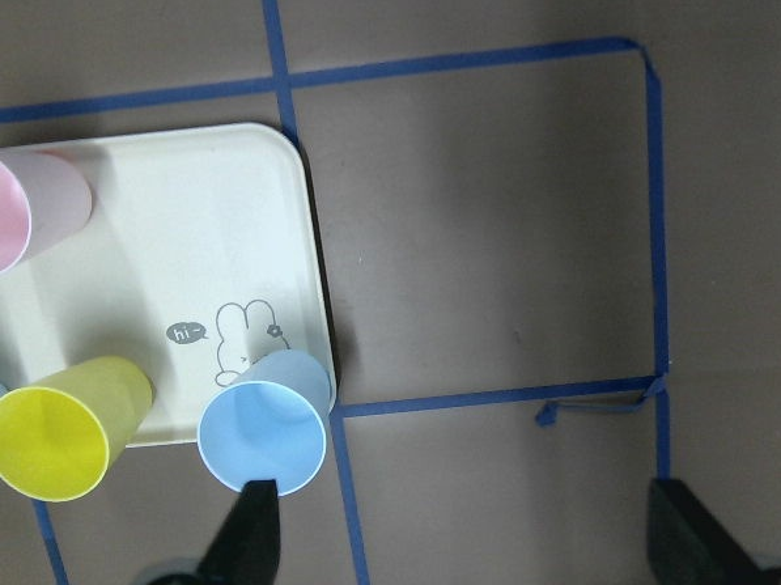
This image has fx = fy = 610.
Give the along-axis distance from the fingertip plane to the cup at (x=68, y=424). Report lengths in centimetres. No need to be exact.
24 cm
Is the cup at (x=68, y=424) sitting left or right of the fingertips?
left
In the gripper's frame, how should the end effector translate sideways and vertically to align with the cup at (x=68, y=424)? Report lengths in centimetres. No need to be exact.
25 cm left; 7 cm down
